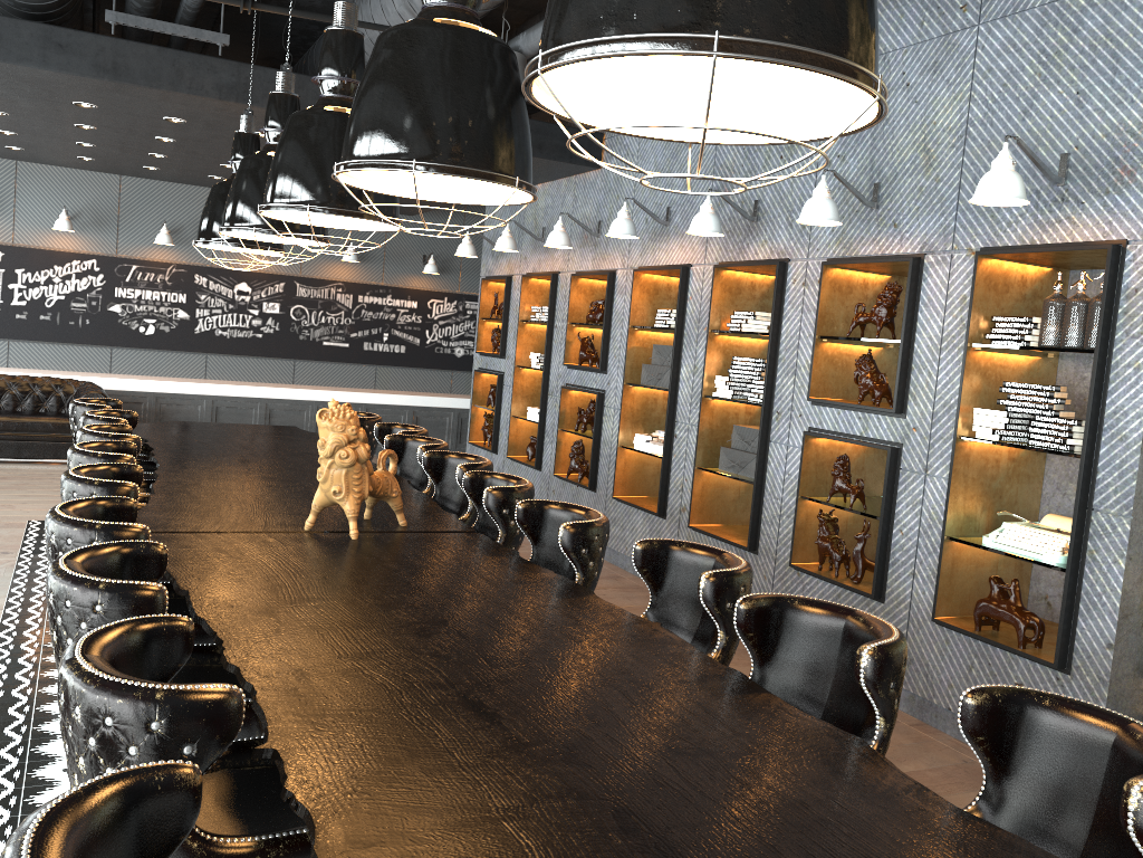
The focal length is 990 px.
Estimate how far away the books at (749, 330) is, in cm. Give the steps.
Edges: (728, 330), (769, 331)
Actual size ≈ 27.5 cm
Size in the image = √((769 − 728)² + (331 − 330)²) = 41 px
Distance from the camera = focal length × actual size / size in the image = 990 × 27.5 / 41 = 664.0 cm
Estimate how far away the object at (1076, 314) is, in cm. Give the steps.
Edges: (1083, 271), (1073, 348)
Actual size ≈ 34.1 cm
Size in the image = √((1083 − 1073)² + (348 − 271)²) = 78 px
Distance from the camera = focal length × actual size / size in the image = 990 × 34.1 / 78 = 432.8 cm
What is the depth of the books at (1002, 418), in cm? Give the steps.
Edges: (973, 416), (1024, 419)
Actual size ≈ 24.7 cm
Size in the image = √((1024 − 973)² + (419 − 416)²) = 51 px
Distance from the camera = focal length × actual size / size in the image = 990 × 24.7 / 51 = 479.5 cm
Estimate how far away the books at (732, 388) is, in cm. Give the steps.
Edges: (716, 389), (749, 390)
Actual size ≈ 22.4 cm
Size in the image = √((749 − 716)² + (390 − 389)²) = 33 px
Distance from the camera = focal length × actual size / size in the image = 990 × 22.4 / 33 = 672.0 cm
